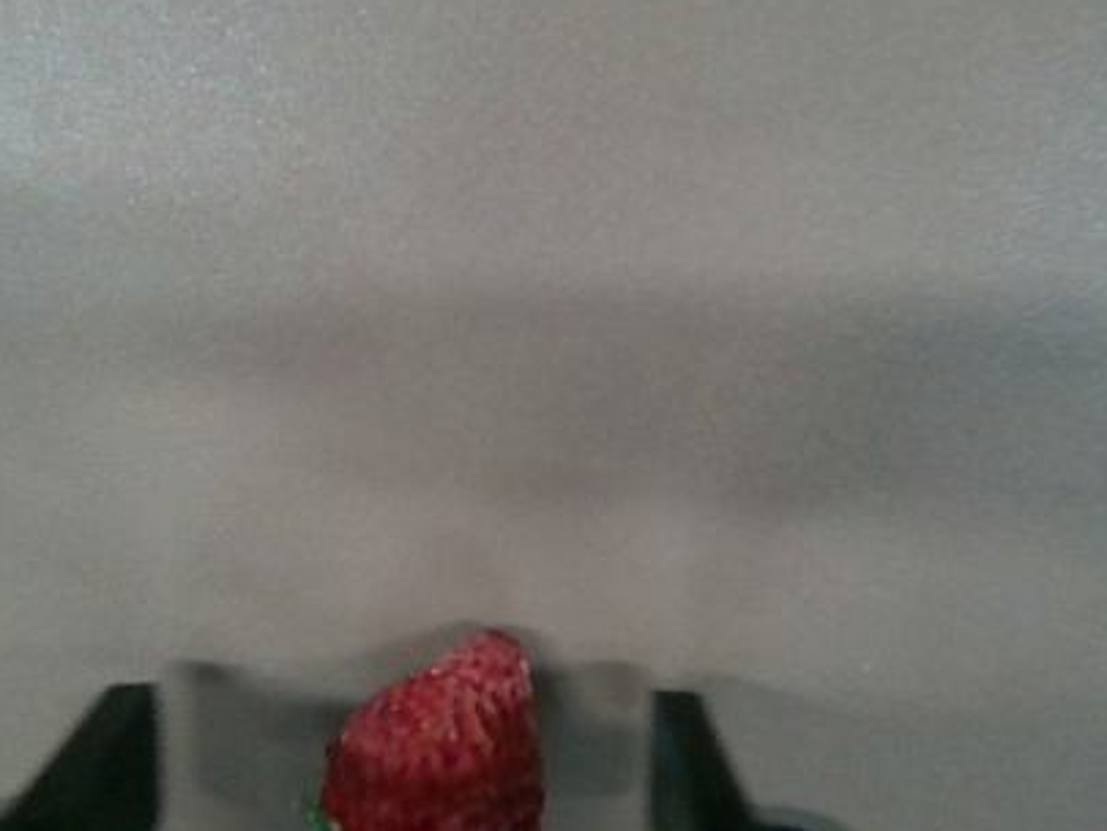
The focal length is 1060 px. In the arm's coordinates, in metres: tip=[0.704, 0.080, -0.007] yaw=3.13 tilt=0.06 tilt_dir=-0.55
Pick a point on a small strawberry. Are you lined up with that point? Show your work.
Small strawberry: at (425, 813)
Spot straight below the gripper: (412, 730)
Gap right in the picture ≈ 0.004 m
Gap up in the picture ≈ -0.001 m
Picture right, in the arm's axes = (cos(yaw), sin(yaw)) = (cos(3.13), sin(3.13)) = (-1.000, 0.012)
Picture up, in the arm's axes = (-sin(yaw), cos(yaw)) = (-0.012, -1.000)
Move = gap right · picture right + gap up · picture up = 0.004 · (-1.000, 0.012) + (-0.001) · (-0.012, -1.000) = (-0.004, 0.001) m
Goal = tip + move = (0.704, 0.080) + (-0.004, 0.001) = (0.700, 0.081) m
Length of the move = √((-0.004)² + 0.001²) = 0.004 m
Lined up (within 0.02 m)? 0.004 < 0.02, so yes
